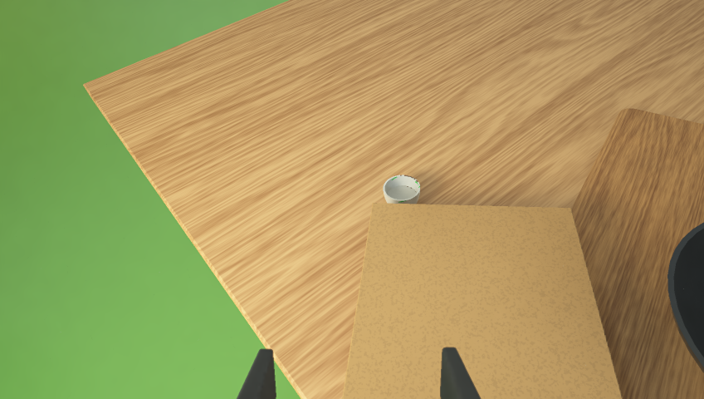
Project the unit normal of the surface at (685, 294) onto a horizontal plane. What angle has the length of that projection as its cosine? 41 degrees
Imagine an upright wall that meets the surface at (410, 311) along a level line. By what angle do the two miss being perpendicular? 0 degrees
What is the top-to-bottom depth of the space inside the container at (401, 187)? 0.01 m
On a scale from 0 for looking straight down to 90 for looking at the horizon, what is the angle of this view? 45 degrees
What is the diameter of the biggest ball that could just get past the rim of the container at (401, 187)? 0.03 m
